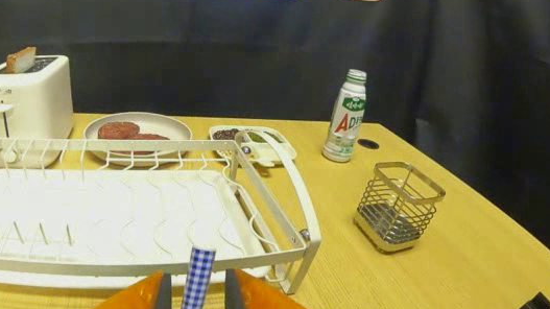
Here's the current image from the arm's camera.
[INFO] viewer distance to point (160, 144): 46.5 cm
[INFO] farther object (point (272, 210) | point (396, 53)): Point (396, 53)
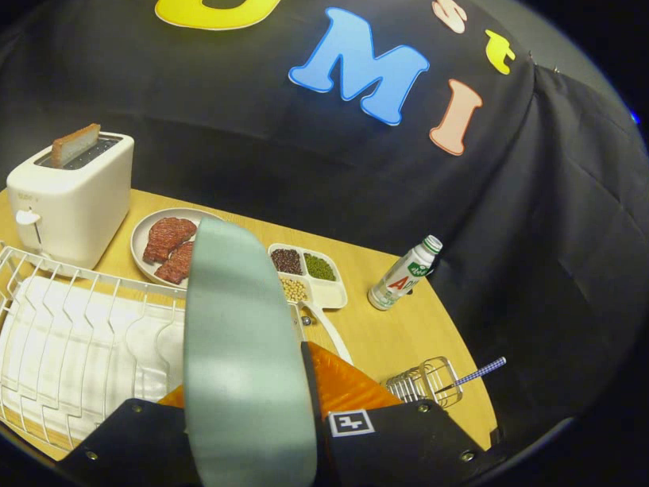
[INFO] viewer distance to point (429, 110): 66.8 cm
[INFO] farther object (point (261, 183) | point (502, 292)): Point (502, 292)
